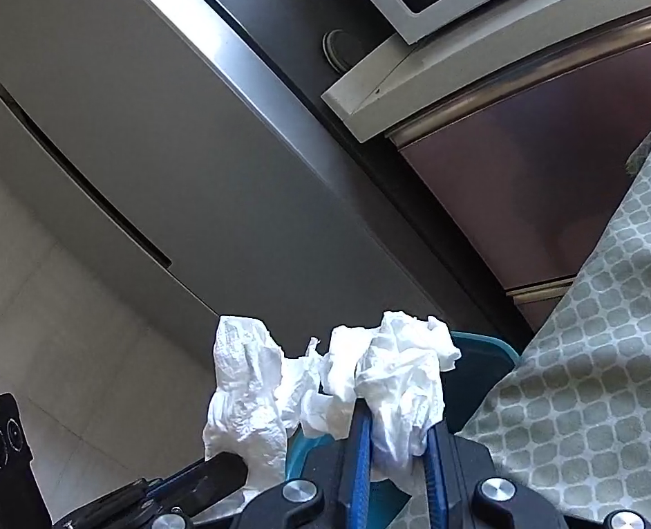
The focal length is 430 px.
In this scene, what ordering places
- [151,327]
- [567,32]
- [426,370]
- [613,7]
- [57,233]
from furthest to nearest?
[151,327]
[57,233]
[567,32]
[613,7]
[426,370]

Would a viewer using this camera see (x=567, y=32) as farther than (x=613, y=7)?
Yes

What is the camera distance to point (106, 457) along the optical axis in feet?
3.449

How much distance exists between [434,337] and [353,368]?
0.104ft

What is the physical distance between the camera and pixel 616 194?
1.391 feet

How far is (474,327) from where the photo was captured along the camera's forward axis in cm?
64.5

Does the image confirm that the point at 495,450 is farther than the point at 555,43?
No

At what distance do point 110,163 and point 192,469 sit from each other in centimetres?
66.7

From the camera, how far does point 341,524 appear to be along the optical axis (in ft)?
0.228

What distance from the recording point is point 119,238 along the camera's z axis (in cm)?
89.3

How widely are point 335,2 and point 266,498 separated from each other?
2.452 feet

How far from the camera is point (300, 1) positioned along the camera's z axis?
57.7 centimetres

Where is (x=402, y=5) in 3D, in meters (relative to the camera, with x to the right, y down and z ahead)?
(0.103, -0.410, 0.572)

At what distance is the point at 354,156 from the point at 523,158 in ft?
0.735

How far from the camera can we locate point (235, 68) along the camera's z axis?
471 millimetres

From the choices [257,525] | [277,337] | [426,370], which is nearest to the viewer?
[257,525]

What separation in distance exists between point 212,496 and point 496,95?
0.456 meters

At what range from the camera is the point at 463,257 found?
0.652m

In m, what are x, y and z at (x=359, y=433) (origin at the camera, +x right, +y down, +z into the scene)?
(0.007, 0.041, 0.097)

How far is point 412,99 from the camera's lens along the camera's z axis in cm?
47.4

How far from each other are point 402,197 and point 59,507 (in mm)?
1240

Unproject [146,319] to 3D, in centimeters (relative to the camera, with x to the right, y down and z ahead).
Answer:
(-56.7, 15.9, 124.3)
